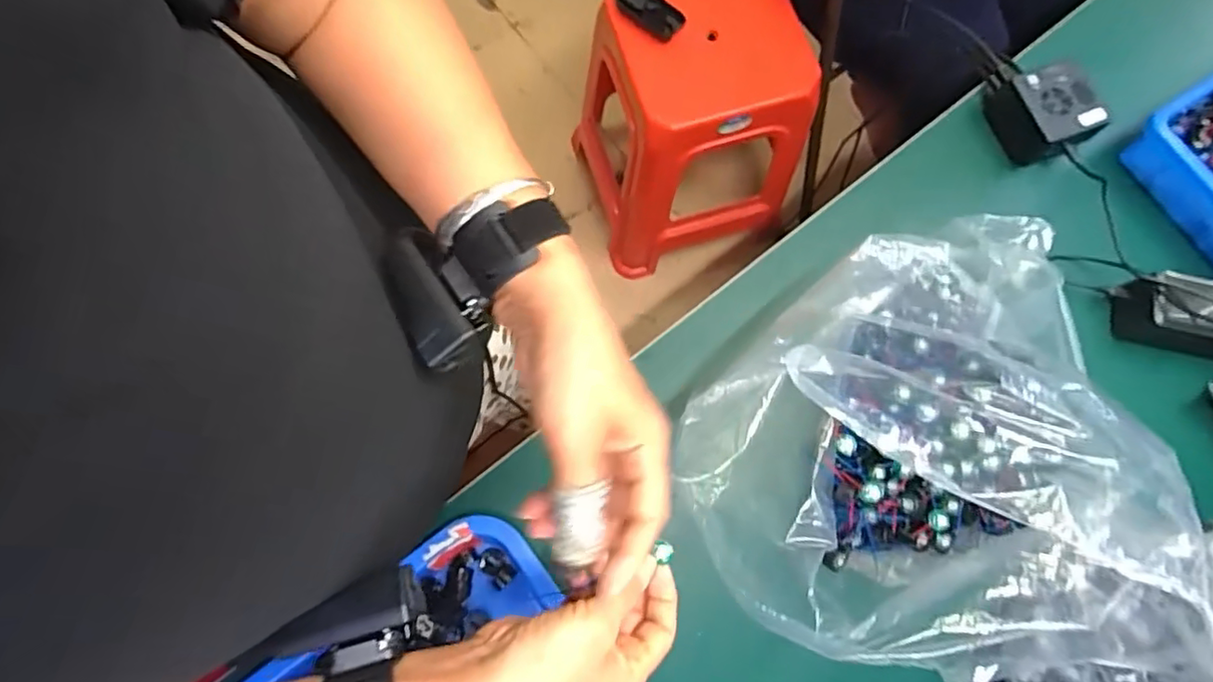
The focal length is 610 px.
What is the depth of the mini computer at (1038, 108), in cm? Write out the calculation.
Endpoints: (991, 131), (1087, 81)
Actual size ≈ 10.5 cm
Size in pixels = √((1087 - 991)² + (131 - 81)²) = 108 px
Depth = focal length × actual size / size in pixels = 610 × 10.5 / 108 = 59.3 cm
